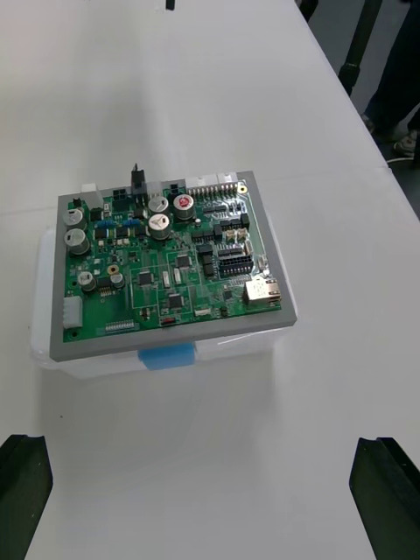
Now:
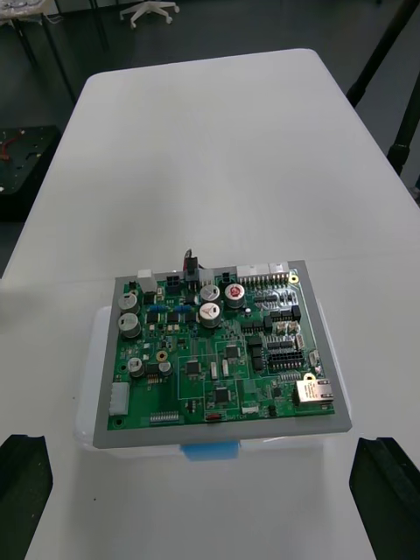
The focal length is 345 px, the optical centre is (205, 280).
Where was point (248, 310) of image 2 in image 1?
[197, 220]
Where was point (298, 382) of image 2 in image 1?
[247, 283]
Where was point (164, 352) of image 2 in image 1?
[116, 265]
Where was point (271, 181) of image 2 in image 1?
[220, 100]
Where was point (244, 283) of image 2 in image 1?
[193, 194]
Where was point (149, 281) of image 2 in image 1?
[94, 196]
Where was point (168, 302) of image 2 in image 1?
[116, 217]
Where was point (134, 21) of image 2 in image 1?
out of view
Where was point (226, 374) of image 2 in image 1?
[178, 282]
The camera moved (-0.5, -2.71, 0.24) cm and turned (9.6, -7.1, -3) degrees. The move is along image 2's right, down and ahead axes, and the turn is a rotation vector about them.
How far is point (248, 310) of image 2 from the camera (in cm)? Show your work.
Match in image 1: (197, 220)
Lens distortion: small
Without the rotation = (197, 220) rotated by (-9.6, 7.1, 3) degrees = (241, 279)
Shift in y = 279 - 310 = -31 px
Pixels from centre = 279 - 280 = -1 px
Depth = (focal length · move down - pixels from centre · move ahead) / shift = (345 · (-2.71) - (-1) · 0.24) / (-31) = (-934.95 - (-0.24)) / (-31) = -934.71 / (-31) = 30.2 cm
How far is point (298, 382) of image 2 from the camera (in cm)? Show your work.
Match in image 1: (247, 283)
Lens distortion: small
Without the rotation = (247, 283) rotated by (-9.6, 7.1, 3) degrees = (291, 346)
Shift in y = 346 - 382 = -36 px
Pixels from centre = 346 - 280 = 66 px
Depth = (focal length · move down - pixels from centre · move ahead) / shift = (345 · (-2.71) - 66 · 0.24) / (-36) = (-934.95 - 15.84) / (-36) = -950.79 / (-36) = 26.4 cm
